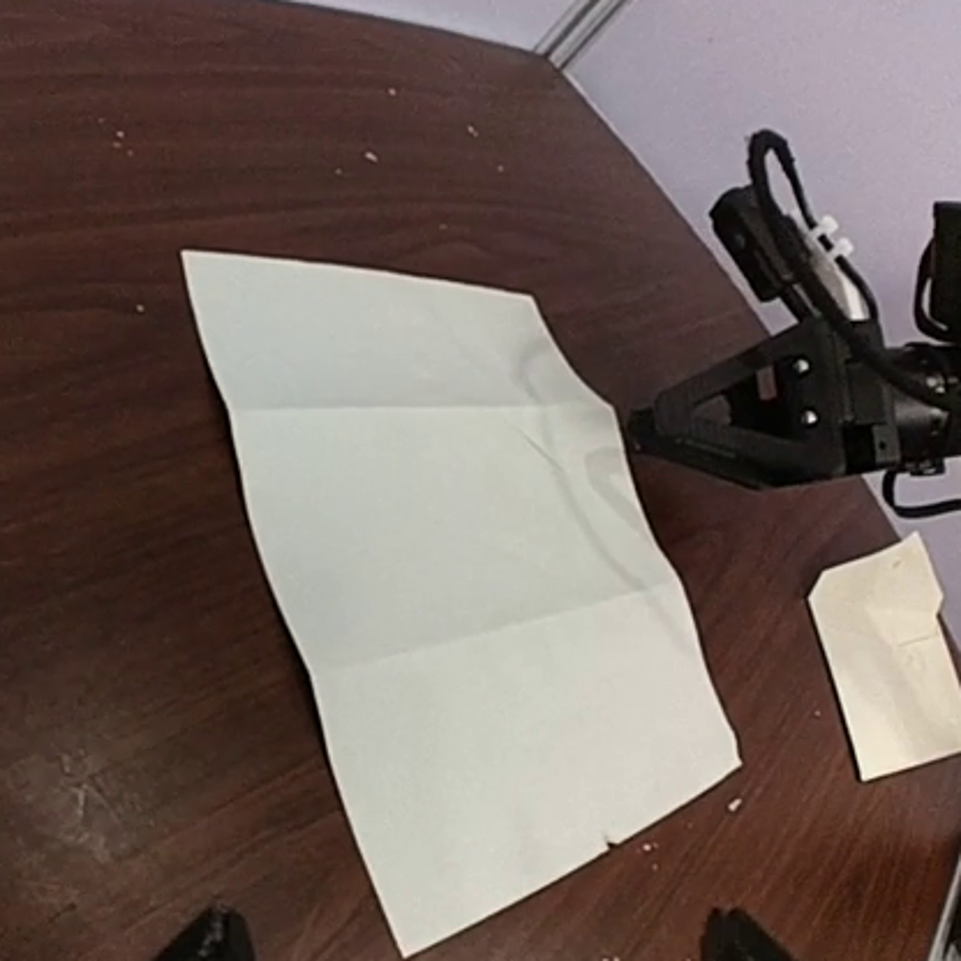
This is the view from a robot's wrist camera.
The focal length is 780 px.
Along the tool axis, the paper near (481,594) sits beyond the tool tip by 7 in.
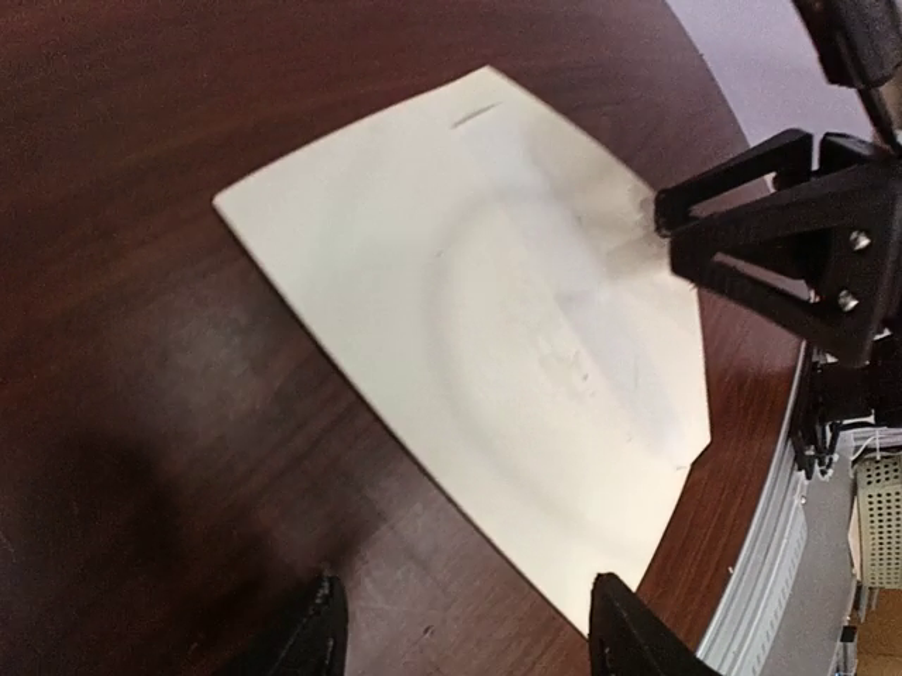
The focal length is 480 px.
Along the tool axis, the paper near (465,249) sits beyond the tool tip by 4 in.
